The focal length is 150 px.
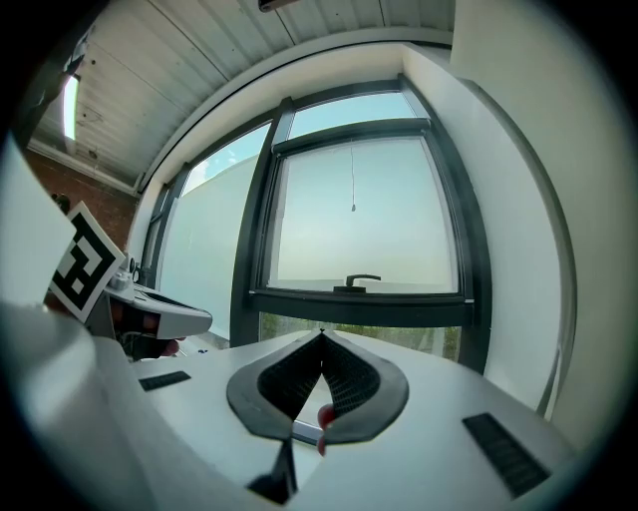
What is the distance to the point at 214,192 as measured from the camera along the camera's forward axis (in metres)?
1.016

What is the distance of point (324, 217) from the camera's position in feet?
2.185

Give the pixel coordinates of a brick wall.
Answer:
(60,186)

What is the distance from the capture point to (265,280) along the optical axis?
664 millimetres

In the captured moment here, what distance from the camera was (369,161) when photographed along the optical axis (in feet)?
2.143

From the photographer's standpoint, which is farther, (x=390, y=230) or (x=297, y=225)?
(x=297, y=225)

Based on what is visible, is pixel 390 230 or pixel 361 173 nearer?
pixel 390 230

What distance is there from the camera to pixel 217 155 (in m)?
1.215

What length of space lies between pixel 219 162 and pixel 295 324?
156.1cm

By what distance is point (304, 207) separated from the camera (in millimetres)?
711

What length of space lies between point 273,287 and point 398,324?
1.709 feet

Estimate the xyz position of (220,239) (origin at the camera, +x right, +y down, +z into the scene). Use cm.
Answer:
(-64.4, -10.8, 85.5)

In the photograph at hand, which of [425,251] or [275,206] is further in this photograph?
[275,206]

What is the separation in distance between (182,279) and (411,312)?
5.096 ft

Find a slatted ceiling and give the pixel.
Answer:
(150,100)

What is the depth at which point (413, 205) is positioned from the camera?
548 mm

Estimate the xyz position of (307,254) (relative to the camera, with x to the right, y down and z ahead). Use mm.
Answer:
(-62, -8, 655)

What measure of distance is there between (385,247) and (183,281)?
146.6 centimetres

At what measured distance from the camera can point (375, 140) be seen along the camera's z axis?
64.9 centimetres
